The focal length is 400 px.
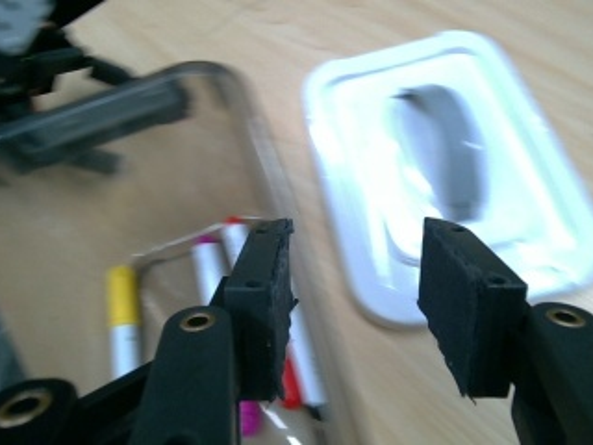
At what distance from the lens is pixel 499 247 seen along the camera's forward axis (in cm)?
25.7

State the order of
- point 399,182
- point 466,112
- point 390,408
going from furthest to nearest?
point 399,182, point 466,112, point 390,408

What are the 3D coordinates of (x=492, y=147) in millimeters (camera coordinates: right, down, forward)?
(145, -56, 289)

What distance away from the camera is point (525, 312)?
0.228 ft

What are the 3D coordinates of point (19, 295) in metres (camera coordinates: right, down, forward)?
(-0.212, 0.056, 0.321)

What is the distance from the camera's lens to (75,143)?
0.227 m

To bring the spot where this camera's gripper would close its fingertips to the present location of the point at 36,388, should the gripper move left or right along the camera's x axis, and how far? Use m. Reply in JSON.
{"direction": "left", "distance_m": 0.053}

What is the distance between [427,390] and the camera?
23.6 centimetres

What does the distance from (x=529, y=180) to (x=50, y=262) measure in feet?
1.203

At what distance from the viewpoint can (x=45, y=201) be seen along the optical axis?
24.7 centimetres

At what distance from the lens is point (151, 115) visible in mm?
225

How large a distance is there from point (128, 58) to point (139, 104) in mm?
253

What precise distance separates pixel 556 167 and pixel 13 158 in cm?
33.6

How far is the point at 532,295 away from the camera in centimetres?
24.0

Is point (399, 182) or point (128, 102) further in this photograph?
point (399, 182)

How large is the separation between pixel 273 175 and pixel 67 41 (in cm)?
29.8

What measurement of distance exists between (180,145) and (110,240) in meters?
0.099

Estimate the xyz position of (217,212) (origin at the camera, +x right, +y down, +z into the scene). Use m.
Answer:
(-0.061, -0.008, 0.322)

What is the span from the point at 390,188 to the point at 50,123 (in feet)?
0.691

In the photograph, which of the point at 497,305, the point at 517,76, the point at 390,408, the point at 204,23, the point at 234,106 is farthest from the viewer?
the point at 204,23

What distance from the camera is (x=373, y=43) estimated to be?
370 millimetres

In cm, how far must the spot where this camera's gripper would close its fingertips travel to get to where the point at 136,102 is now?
16.2

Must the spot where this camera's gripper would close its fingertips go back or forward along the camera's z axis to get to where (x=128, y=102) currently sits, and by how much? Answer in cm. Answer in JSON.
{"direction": "forward", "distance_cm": 10.5}

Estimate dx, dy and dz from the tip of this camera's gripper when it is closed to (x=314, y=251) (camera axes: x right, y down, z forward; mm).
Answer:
(-3, 14, 179)

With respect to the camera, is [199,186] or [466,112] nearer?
[466,112]

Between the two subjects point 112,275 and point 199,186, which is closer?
point 112,275

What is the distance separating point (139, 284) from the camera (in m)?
0.303
